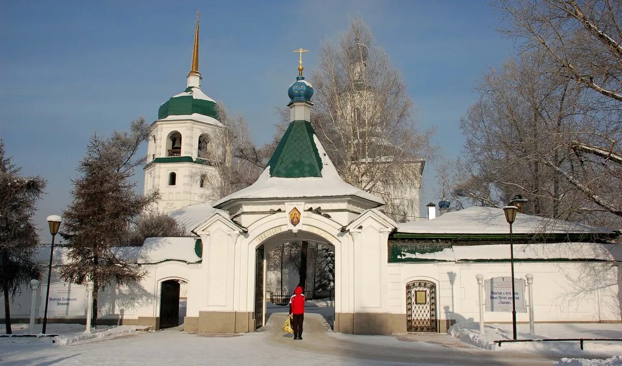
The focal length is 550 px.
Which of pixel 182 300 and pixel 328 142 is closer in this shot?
pixel 328 142

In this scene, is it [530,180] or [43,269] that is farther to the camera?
[530,180]

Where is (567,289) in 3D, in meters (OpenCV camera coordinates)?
(7.68, 3.18, 16.62)

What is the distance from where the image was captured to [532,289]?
14.1 metres

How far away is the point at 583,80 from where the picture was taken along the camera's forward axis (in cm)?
1356

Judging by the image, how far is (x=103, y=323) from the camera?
59.3ft

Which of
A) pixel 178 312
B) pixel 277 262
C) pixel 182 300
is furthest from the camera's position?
pixel 277 262

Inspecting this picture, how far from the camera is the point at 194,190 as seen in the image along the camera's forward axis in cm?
4384

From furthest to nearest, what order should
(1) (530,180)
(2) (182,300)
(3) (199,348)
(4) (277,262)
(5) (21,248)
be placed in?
(4) (277,262), (2) (182,300), (1) (530,180), (5) (21,248), (3) (199,348)

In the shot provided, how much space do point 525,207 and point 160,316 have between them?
19101 mm

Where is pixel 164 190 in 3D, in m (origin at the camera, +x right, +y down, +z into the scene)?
(-11.54, 0.59, 43.53)

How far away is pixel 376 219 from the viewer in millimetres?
16875

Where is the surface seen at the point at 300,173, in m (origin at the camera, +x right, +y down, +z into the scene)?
(-0.35, -0.33, 19.09)

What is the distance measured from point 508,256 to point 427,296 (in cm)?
274

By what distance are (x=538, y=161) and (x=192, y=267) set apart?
11.3 meters

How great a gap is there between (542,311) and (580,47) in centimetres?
774

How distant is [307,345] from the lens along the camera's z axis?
13.9 meters

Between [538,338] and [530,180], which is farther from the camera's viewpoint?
[530,180]

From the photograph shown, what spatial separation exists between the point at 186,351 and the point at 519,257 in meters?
10.3

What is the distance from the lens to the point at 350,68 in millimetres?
25891

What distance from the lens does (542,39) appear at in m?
14.1

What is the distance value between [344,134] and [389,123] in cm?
213

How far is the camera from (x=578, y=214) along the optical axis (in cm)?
1656
